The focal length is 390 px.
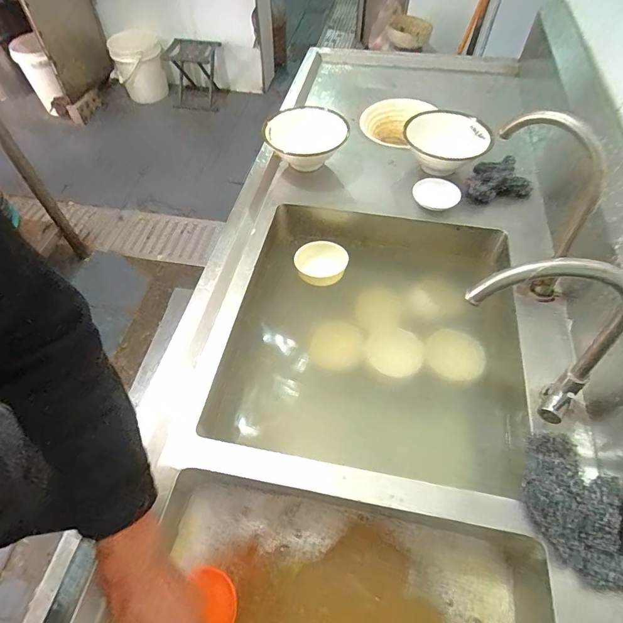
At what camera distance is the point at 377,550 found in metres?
0.57

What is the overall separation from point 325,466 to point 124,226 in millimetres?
1869

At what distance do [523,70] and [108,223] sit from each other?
1868mm

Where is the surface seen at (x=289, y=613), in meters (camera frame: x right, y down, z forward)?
(-0.029, 0.404, 0.525)

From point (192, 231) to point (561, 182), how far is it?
1705mm

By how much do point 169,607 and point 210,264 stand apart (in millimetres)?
502

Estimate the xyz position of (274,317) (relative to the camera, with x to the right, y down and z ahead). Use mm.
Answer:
(-84, 13, 883)

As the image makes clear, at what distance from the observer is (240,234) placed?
0.74m

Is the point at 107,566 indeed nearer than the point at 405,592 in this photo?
Yes

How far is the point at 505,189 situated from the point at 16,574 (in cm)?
167.3

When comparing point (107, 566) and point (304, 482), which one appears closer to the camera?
point (107, 566)

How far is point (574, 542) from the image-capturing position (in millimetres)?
447

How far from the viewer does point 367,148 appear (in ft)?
3.31

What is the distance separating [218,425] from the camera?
2.211 ft

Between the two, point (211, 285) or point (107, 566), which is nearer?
point (107, 566)

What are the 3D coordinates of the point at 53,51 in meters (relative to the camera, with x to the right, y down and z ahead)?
(-1.431, -1.445, 2.178)

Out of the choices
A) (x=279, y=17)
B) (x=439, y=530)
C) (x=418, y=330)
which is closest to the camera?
(x=439, y=530)

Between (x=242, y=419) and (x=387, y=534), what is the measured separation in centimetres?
29.1

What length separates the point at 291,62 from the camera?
90.65 inches

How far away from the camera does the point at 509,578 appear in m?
0.54

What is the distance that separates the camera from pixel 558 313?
25.81 inches

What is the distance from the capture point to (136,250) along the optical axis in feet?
6.43

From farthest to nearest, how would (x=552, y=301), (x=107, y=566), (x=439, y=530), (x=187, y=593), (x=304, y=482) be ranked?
1. (x=552, y=301)
2. (x=439, y=530)
3. (x=304, y=482)
4. (x=187, y=593)
5. (x=107, y=566)
